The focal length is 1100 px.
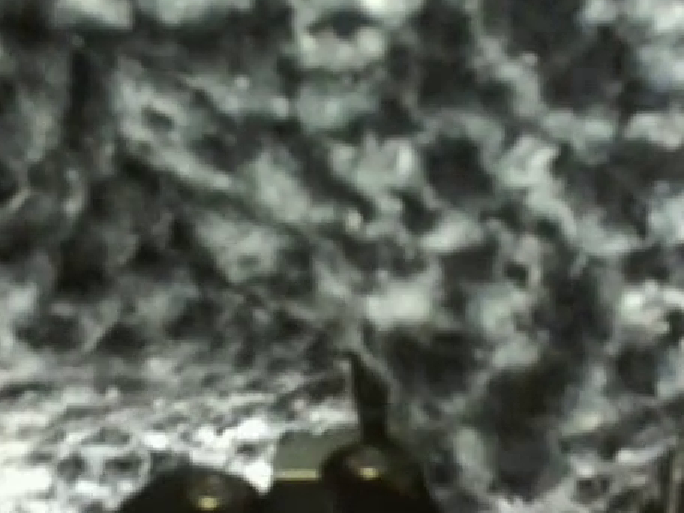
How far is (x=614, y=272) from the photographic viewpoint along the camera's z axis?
115 millimetres

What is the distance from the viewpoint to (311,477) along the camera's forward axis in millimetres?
130

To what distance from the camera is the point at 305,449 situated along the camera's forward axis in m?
0.14

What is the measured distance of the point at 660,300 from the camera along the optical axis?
116mm

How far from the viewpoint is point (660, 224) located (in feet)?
0.37

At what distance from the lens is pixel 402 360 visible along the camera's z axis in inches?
4.95

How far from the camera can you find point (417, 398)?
5.01 inches

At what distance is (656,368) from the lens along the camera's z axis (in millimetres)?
121
